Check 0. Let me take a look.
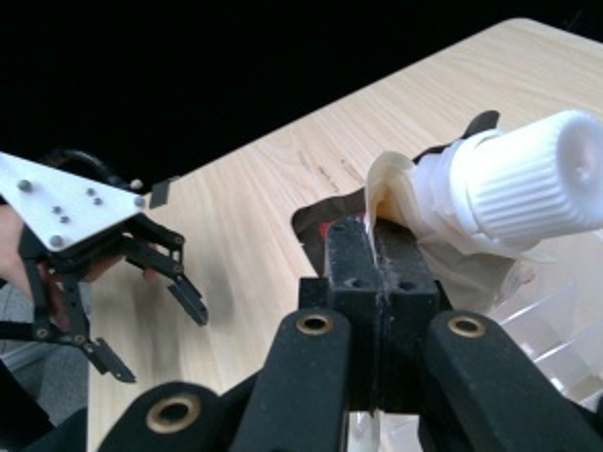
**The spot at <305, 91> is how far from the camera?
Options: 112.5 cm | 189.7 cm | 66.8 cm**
112.5 cm

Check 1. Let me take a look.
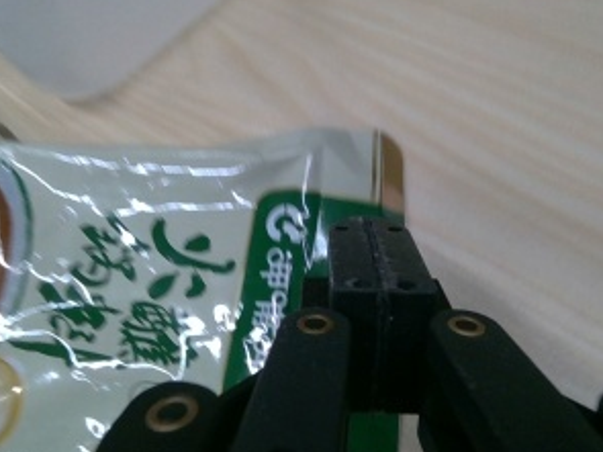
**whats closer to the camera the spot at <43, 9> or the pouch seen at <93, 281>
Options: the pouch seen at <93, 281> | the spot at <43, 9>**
the pouch seen at <93, 281>

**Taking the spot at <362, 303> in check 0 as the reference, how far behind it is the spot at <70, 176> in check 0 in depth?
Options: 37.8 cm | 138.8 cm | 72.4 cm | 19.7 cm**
19.7 cm

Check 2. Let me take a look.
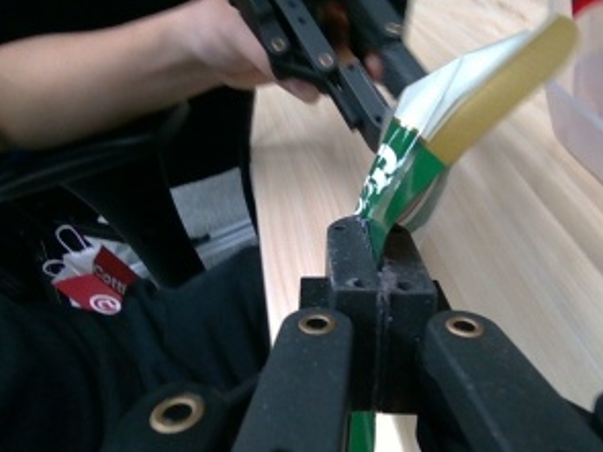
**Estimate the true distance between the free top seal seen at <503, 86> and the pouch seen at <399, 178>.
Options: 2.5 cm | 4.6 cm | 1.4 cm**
2.5 cm

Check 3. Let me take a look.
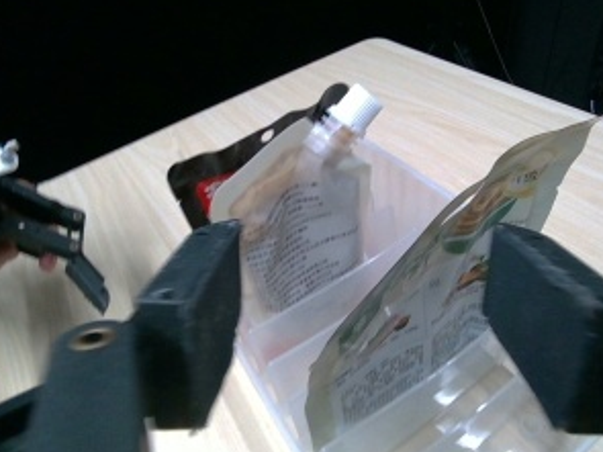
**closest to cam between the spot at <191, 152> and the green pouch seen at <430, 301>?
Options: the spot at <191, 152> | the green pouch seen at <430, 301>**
the green pouch seen at <430, 301>

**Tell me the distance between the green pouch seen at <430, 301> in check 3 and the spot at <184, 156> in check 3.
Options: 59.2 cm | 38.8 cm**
38.8 cm

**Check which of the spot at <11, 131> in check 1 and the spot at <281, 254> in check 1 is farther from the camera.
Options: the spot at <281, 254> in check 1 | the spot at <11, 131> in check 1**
the spot at <11, 131> in check 1

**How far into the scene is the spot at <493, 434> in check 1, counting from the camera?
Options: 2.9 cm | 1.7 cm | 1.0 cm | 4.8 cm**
4.8 cm

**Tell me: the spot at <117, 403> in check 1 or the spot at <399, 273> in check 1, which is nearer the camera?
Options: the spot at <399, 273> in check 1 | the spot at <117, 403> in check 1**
the spot at <399, 273> in check 1

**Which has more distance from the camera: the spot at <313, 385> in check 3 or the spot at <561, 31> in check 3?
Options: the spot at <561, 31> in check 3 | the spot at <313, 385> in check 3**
the spot at <561, 31> in check 3

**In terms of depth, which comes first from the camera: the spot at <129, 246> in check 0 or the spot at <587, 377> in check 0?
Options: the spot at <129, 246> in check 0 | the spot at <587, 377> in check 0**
the spot at <587, 377> in check 0

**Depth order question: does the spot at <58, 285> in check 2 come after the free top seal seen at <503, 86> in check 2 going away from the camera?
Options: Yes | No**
Yes

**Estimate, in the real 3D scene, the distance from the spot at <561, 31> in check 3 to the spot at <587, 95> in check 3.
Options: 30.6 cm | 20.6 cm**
20.6 cm

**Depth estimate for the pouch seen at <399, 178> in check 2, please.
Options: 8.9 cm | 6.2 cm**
8.9 cm

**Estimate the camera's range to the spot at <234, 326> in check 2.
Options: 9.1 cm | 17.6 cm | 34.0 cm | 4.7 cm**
34.0 cm

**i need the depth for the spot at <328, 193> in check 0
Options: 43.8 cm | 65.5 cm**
43.8 cm

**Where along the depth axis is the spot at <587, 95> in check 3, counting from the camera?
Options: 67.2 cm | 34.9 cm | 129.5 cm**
129.5 cm

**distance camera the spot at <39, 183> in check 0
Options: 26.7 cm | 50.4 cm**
26.7 cm

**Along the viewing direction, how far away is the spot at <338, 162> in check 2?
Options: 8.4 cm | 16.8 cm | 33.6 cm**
33.6 cm

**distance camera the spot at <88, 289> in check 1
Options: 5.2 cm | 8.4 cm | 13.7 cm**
13.7 cm

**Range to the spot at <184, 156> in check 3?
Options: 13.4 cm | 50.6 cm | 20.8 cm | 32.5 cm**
50.6 cm

